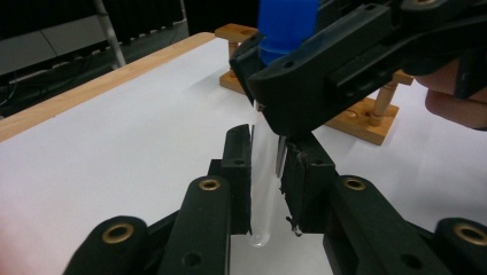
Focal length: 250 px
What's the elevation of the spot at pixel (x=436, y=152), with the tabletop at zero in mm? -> 0 mm.
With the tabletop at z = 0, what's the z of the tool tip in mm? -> 121 mm.
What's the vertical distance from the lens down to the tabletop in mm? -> 201 mm.
